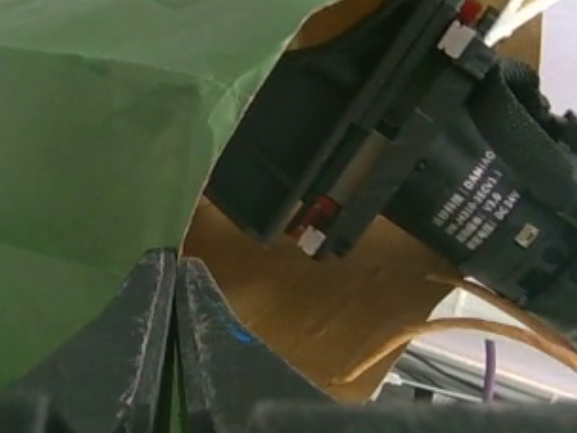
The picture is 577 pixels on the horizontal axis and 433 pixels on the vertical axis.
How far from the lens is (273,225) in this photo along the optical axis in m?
0.250

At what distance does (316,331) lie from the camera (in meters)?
0.281

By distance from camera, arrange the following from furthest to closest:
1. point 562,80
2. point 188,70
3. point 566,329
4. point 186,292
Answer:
point 562,80
point 566,329
point 188,70
point 186,292

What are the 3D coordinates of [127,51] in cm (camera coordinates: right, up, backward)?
(-3.6, 3.7, -16.3)

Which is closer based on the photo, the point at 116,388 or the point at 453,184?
the point at 116,388

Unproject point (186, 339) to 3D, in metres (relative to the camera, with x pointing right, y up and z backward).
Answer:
(-0.014, -0.016, -0.099)

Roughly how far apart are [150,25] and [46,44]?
2.7 cm

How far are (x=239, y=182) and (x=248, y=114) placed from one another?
0.078 ft

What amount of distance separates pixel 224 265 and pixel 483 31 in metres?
0.137

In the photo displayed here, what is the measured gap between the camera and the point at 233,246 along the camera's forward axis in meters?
0.310

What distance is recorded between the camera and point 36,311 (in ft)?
0.671

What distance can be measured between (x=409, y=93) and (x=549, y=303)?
3.23 inches

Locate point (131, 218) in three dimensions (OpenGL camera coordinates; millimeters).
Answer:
(-35, 0, -164)

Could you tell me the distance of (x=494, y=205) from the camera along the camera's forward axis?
24.2 centimetres

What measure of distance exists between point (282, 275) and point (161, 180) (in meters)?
0.151

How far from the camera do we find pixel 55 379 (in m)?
0.081

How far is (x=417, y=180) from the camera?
24.4cm

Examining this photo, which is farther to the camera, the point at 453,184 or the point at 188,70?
the point at 453,184

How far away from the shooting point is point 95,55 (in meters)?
0.162

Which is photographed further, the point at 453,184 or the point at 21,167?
the point at 453,184

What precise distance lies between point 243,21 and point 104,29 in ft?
0.115

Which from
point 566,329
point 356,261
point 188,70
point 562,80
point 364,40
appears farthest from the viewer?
point 562,80

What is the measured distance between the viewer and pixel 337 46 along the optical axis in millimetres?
234
